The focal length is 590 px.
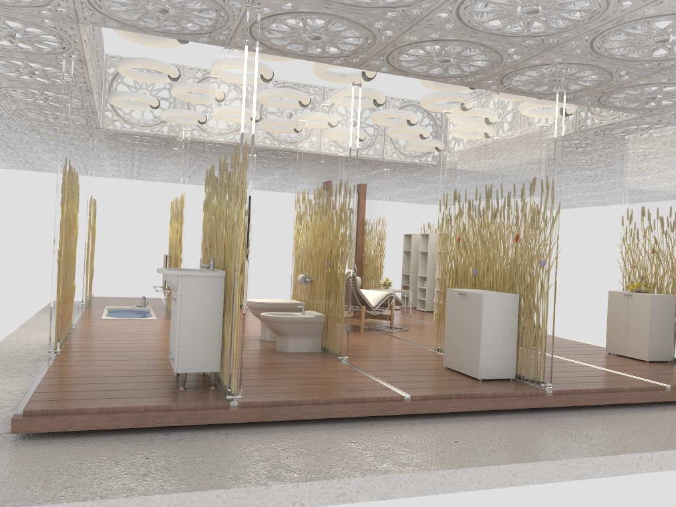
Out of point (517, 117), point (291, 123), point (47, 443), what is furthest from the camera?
point (291, 123)

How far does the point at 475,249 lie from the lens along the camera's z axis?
18.7 feet

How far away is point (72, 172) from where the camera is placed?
5527 mm

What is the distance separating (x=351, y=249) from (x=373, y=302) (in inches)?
105

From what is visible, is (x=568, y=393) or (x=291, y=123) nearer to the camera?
(x=568, y=393)

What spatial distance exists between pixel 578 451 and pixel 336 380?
181 cm

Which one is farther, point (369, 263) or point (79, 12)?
point (369, 263)

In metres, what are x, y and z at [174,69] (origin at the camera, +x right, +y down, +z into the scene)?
(-1.91, -2.15, 6.91)

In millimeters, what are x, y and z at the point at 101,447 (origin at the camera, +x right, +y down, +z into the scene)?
(-1337, 1098, 3345)

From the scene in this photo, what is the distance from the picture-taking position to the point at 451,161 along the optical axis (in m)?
6.19

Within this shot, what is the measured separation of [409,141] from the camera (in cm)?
1065

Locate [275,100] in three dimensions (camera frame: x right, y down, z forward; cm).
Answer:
(-87, -212, 821)

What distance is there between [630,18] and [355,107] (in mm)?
2371

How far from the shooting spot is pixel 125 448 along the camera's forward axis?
11.0 feet

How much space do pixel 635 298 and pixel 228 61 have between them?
16.3ft

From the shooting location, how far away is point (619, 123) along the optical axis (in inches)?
291

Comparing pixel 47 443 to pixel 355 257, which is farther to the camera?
pixel 355 257

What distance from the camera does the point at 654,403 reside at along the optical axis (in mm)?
5165

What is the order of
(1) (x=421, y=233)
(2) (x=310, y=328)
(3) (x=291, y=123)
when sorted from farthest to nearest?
1. (1) (x=421, y=233)
2. (3) (x=291, y=123)
3. (2) (x=310, y=328)

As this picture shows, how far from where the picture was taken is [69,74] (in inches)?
217

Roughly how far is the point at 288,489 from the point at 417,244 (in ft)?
29.7

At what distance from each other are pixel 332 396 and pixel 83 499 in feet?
6.05

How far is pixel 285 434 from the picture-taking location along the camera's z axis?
376 centimetres
